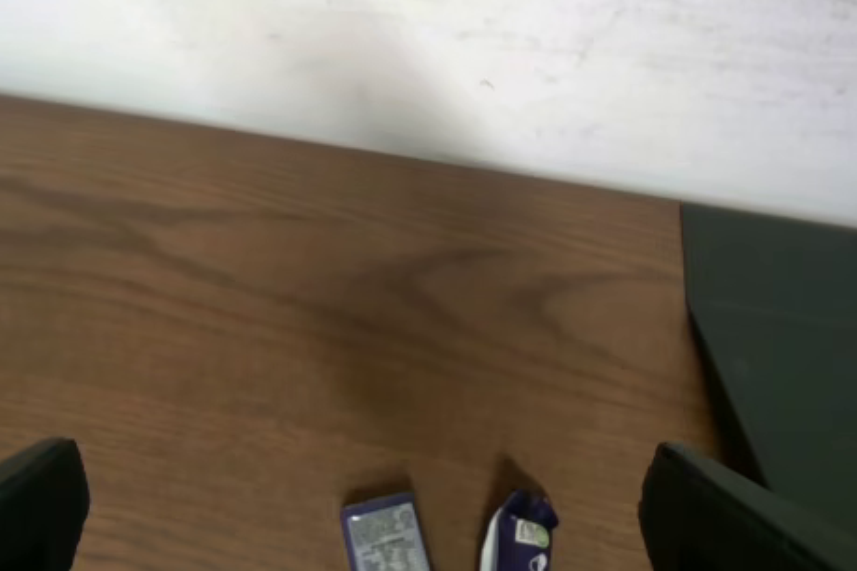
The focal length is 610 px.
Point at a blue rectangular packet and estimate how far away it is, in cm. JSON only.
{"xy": [514, 555], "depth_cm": 30.1}
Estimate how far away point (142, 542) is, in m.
0.325
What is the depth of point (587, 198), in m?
0.435
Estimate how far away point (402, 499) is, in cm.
31.5
